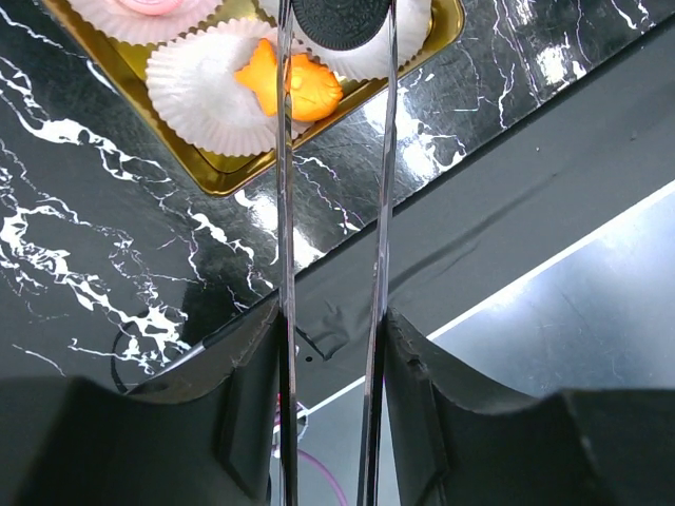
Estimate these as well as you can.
1. nearer the camera? the round black cookie located at (340, 19) or the white paper cup located at (413, 37)
The round black cookie
2. Checking: how far is the spot at pixel (319, 451) from my camera right now? In centimeters, please. No need to be exact.
43 centimeters
3. i need the depth for the orange fish-shaped cookie located at (314, 91)
In centimeters, please. No need to be exact.
23 centimeters
4. Estimate how far from the lens the gold tin located at (243, 177) is. In centimeters, please. No need to be exact.
25 centimeters
5. Give me the direct distance from the orange fish-shaped cookie located at (314, 91) to the spot at pixel (270, 54). In centimeters, please. No need to be exact.
3 centimeters
